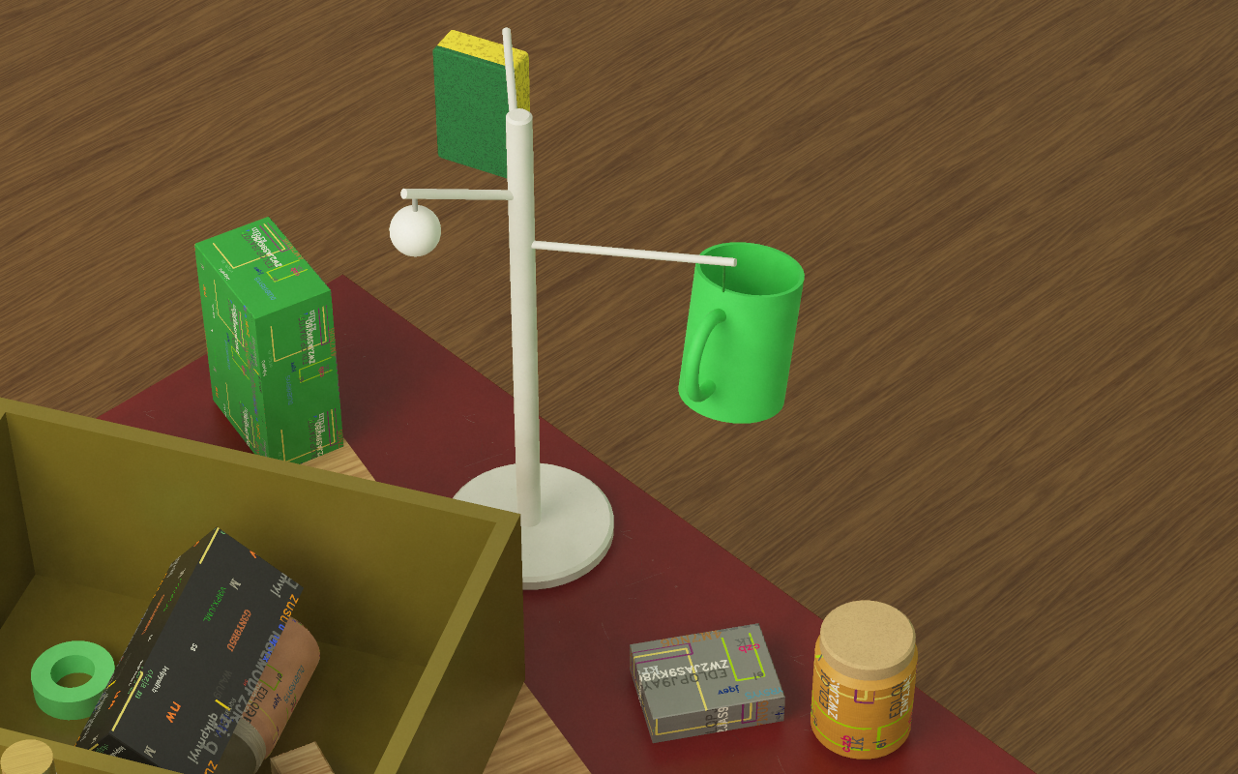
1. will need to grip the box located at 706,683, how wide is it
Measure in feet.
Approximately 0.3 feet.
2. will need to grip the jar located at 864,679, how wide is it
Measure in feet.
Approximately 0.2 feet.
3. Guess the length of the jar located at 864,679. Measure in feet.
I make the jar located at 864,679 about 0.4 feet.
